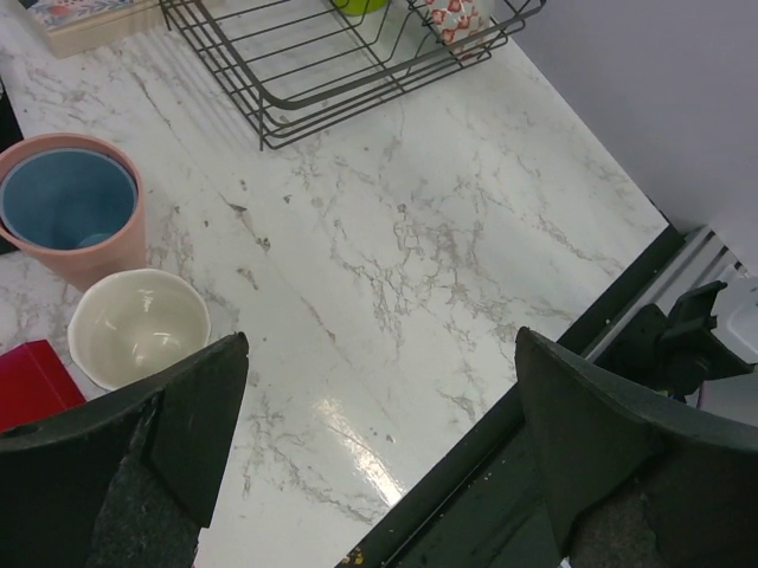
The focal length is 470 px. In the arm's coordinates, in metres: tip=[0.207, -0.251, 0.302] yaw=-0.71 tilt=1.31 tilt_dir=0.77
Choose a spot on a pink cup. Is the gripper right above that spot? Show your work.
Pink cup: pixel (79, 266)
Where the gripper would land: (277, 435)
Gap right in the picture ~ -0.149 m
Gap up in the picture ~ 0.090 m
Picture right, in the arm's axes = (cos(yaw), sin(yaw)) = (cos(-0.71), sin(-0.71)) = (0.758, -0.652)
Picture up, in the arm's axes = (-sin(yaw), cos(yaw)) = (0.652, 0.758)
Move = gap right * picture right + gap up * picture up = -0.149 * (0.758, -0.652) + 0.090 * (0.652, 0.758) = (-0.054, 0.165) m
Goal = tip + move = (0.207, -0.251) + (-0.054, 0.165) = (0.153, -0.086) m
Length of the move = sqrt((-0.054)**2 + 0.165**2) = 0.174 m
Lined up (within 0.02 m)? 0.174 >= 0.02, so no
